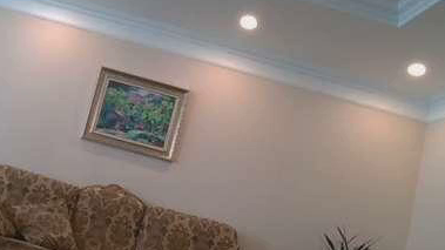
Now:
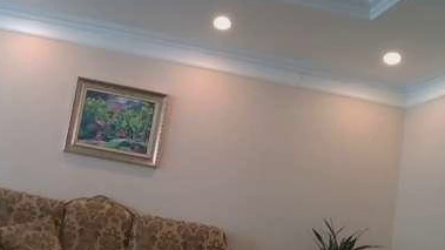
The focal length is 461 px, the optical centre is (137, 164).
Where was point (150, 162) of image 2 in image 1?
[167, 156]
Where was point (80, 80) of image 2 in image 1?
[103, 70]
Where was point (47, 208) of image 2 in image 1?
[61, 192]
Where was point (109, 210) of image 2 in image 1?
[122, 199]
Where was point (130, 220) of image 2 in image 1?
[143, 210]
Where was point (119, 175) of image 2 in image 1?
[134, 166]
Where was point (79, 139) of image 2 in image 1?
[97, 127]
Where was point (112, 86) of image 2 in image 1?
[134, 78]
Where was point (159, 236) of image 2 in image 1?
[169, 228]
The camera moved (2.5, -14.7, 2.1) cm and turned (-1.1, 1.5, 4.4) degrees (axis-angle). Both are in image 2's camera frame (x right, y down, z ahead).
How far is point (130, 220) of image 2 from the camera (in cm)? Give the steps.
Match in image 1: (143, 210)
Lens distortion: small
With the camera's turn undone = (143, 210) rotated by (1.1, -1.5, -4.4) degrees = (134, 201)
Shift in y = 201 - 220 = -19 px
Pixels from centre = 201 - 164 = 37 px
Depth = (focal length × move down - pixels from centre × move ahead) / shift = (461 × (-14.7) - 37 × 2.1) / (-19) = (-6776.7 - 77.7) / (-19) = -6854.4 / (-19) = 360.8 cm
